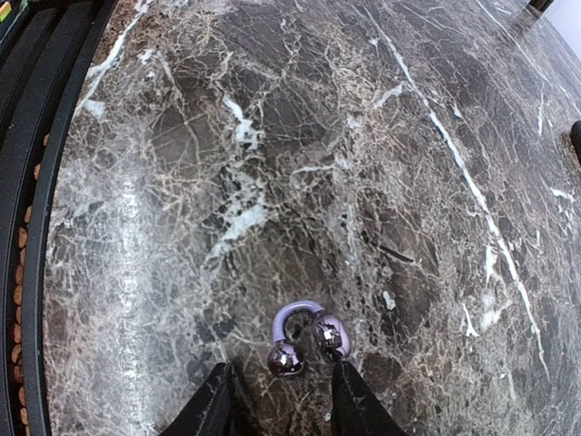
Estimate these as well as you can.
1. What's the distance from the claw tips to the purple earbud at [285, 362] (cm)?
0.7 cm
